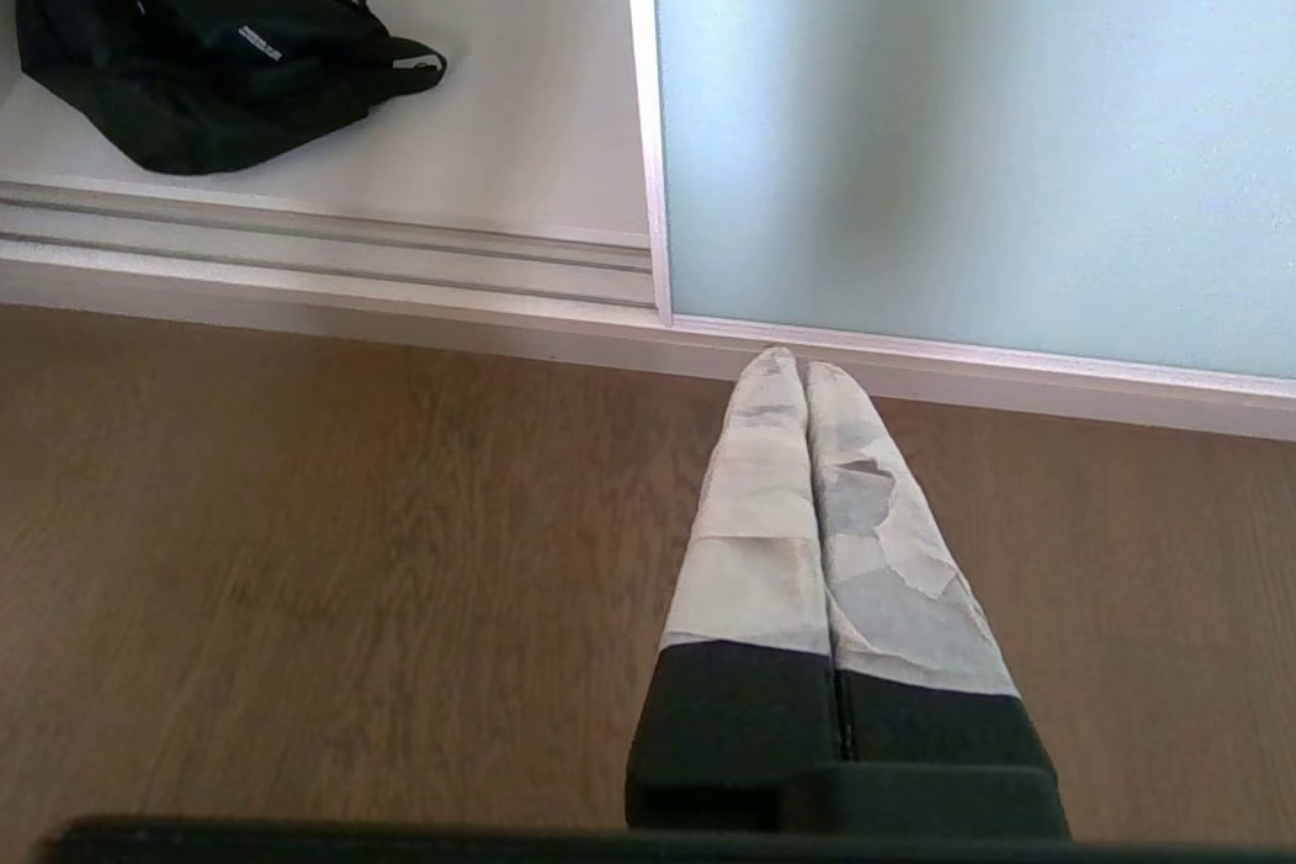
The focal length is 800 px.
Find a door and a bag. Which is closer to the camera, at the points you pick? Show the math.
Door: pixel (1078, 162), depth ≈ 51.7 cm
Bag: pixel (203, 69), depth ≈ 76.7 cm
Comparison: 51.7 < 76.7
Closer: door
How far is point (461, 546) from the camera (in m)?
0.73
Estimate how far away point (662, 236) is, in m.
0.63
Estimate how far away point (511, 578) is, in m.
0.72
